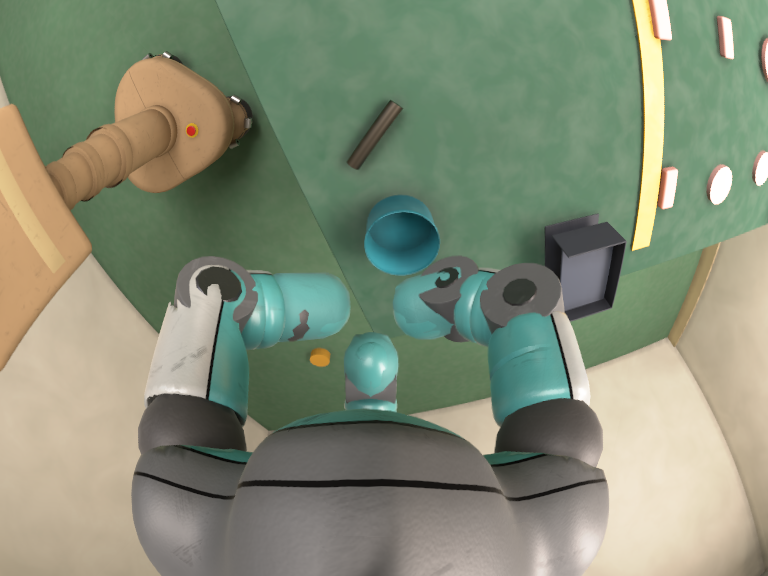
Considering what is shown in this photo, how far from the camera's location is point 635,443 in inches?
60.13

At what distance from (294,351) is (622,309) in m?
2.15

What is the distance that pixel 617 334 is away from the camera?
6.086 ft

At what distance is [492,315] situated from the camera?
3.06 inches

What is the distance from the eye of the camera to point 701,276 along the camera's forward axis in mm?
1419

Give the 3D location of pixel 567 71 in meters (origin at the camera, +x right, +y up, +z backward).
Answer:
(0.247, 0.292, -0.306)

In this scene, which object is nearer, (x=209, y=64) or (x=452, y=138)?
(x=452, y=138)

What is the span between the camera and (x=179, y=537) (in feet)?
0.10

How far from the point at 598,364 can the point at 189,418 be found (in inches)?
108.56

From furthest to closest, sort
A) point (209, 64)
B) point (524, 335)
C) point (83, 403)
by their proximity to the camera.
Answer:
point (83, 403) → point (209, 64) → point (524, 335)

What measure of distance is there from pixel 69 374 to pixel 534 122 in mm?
2072

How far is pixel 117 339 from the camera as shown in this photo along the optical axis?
1409mm

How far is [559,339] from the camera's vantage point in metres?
0.06

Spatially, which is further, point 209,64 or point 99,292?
point 99,292

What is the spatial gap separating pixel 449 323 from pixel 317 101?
365 mm

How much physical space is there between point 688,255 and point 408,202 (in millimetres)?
2209

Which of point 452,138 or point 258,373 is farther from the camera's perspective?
point 258,373

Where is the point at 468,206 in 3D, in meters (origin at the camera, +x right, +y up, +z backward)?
(0.125, 0.121, -0.447)

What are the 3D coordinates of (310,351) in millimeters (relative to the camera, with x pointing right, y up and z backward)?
(-441, -381, -1841)

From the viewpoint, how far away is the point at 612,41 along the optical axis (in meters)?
0.26

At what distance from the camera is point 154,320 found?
167.3cm

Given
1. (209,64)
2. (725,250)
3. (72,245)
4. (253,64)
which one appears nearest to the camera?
(253,64)

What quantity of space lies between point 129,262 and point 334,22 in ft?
5.79
